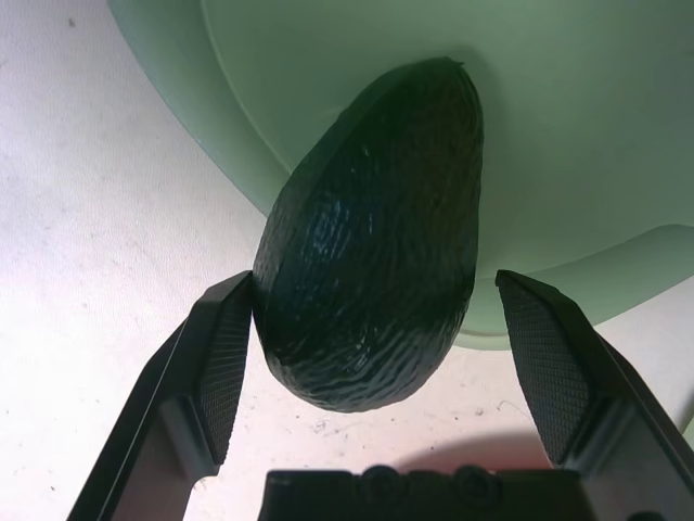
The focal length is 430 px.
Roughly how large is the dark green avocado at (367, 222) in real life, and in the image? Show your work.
True span: about 8.2 cm
Opposite edges: (356, 410), (376, 81)
Span in pixels = sqrt((376 - 356)^2 + (410 - 81)^2) = 330 px
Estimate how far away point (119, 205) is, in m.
0.147
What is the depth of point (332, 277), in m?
0.095
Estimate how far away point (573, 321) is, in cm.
9.4
